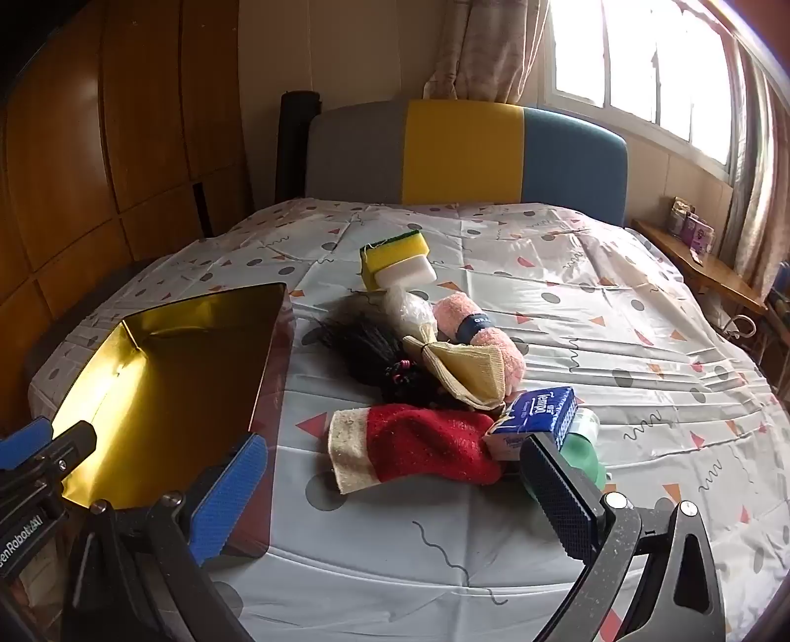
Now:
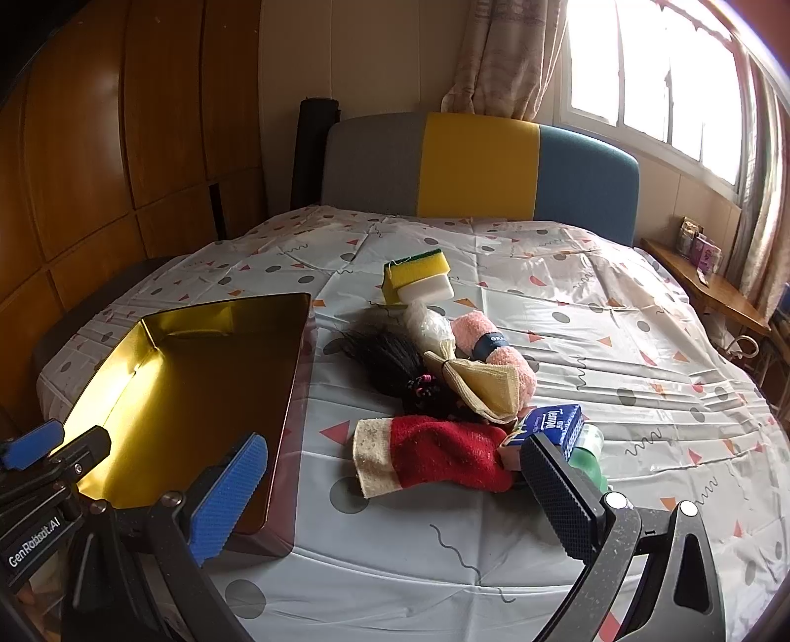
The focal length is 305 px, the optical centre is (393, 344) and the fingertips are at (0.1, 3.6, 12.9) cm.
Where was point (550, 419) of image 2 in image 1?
[540, 403]
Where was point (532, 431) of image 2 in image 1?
[520, 417]
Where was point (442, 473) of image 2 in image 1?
[422, 466]
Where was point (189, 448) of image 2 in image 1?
[169, 447]
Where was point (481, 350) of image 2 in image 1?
[464, 333]
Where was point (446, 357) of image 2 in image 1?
[426, 341]
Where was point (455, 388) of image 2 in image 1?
[435, 373]
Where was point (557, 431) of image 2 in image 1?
[547, 416]
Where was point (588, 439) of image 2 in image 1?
[582, 424]
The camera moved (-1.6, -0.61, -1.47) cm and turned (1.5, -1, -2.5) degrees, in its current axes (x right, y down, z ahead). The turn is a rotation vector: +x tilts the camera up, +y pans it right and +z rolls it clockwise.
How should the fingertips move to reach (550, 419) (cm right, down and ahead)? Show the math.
Same point in image 1: (540, 403)
Lens distortion: too large to triangulate
Depth by eye ≈ 21.2 cm
Right of the camera ≈ 12.4 cm
Down from the camera ≈ 5.9 cm
From the fingertips = (right, down, depth) - fingertips = (12.4, 5.9, 21.2) - (0.1, 3.6, 12.9) = (12.3, 2.3, 8.3) cm
Is that point where the fingertips would close? no
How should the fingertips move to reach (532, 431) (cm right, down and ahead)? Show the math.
Same point in image 1: (520, 417)
Lens distortion: too large to triangulate
Depth by eye ≈ 20.6 cm
Right of the camera ≈ 10.5 cm
Down from the camera ≈ 6.5 cm
From the fingertips = (right, down, depth) - fingertips = (10.5, 6.5, 20.6) - (0.1, 3.6, 12.9) = (10.4, 2.9, 7.7) cm
Is that point where the fingertips would close? no
